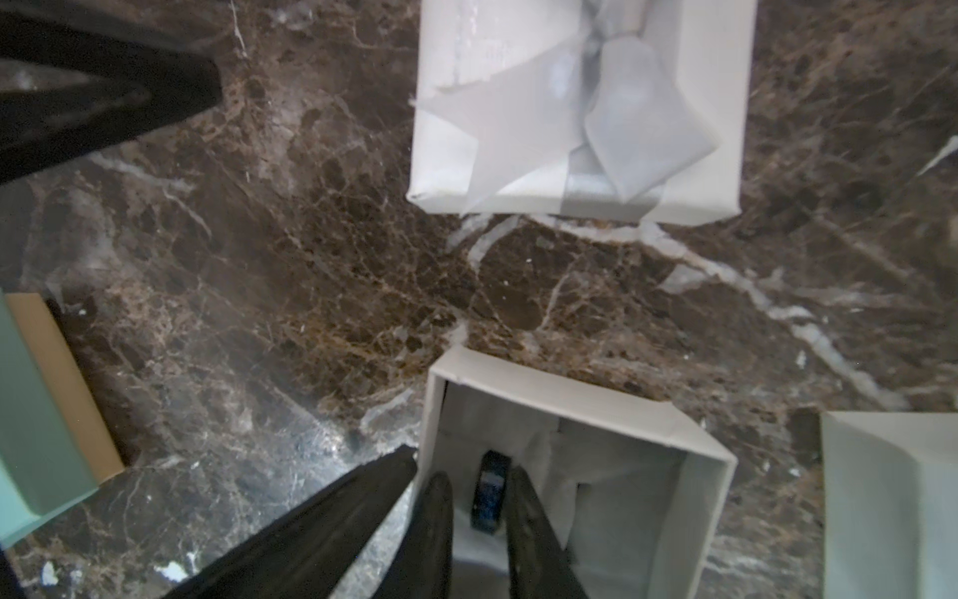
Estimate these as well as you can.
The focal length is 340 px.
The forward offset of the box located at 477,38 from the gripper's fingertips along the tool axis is 26 millimetres.
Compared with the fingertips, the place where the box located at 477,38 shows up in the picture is higher.
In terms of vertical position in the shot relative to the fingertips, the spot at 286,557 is further down.
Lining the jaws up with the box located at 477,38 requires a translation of 1 millimetre to the left and 102 millimetres up.
